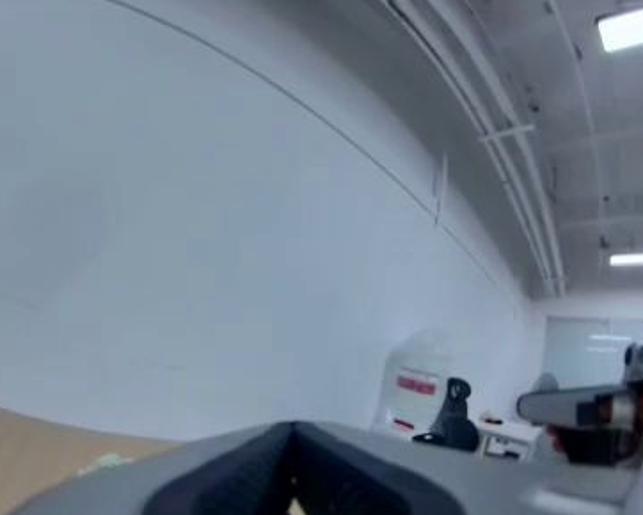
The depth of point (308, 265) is 1075 millimetres.
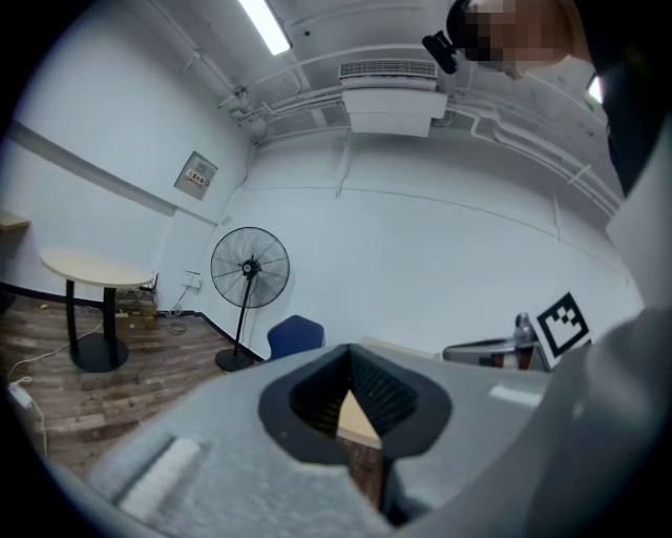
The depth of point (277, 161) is 2119 millimetres.
